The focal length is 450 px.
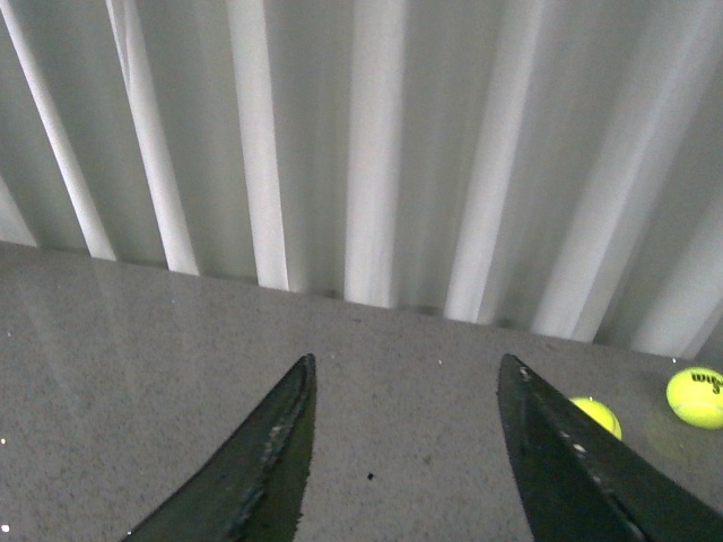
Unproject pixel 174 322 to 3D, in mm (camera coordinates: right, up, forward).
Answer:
(-271, -65, 653)

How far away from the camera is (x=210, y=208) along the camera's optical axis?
0.643 meters

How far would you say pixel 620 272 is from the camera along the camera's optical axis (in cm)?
56.5

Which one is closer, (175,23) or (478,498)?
(478,498)

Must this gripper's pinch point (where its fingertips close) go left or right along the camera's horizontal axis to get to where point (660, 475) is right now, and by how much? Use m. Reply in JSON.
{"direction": "right", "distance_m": 0.035}

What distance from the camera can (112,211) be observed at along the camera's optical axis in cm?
69.1

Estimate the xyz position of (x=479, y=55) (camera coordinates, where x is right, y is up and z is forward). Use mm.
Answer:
(124, 233, 471)

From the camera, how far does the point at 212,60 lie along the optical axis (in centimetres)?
52.7

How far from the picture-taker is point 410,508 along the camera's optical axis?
43.0 cm

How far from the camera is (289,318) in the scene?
675 millimetres

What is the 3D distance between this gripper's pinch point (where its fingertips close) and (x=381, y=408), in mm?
455

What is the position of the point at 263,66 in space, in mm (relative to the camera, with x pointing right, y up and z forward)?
(-112, 242, 514)

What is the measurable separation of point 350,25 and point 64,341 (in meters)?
0.544

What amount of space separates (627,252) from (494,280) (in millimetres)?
163

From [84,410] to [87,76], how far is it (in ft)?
1.360

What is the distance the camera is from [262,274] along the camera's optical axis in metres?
0.677

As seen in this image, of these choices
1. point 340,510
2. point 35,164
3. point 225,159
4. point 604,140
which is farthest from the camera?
point 35,164

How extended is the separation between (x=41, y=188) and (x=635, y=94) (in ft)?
2.665

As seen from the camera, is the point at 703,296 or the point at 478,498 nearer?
the point at 478,498

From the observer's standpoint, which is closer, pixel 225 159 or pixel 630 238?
pixel 630 238

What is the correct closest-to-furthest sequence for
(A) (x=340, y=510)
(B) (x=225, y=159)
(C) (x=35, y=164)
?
1. (A) (x=340, y=510)
2. (B) (x=225, y=159)
3. (C) (x=35, y=164)

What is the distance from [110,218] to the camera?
699mm

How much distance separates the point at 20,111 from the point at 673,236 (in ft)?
2.849

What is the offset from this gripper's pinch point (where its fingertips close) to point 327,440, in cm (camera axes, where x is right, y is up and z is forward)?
(-4.6, -15.7, 39.1)

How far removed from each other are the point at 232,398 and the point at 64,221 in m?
0.442

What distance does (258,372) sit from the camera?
576mm

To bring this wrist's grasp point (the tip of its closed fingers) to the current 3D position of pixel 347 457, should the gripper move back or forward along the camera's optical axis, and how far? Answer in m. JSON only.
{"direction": "forward", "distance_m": 0.375}
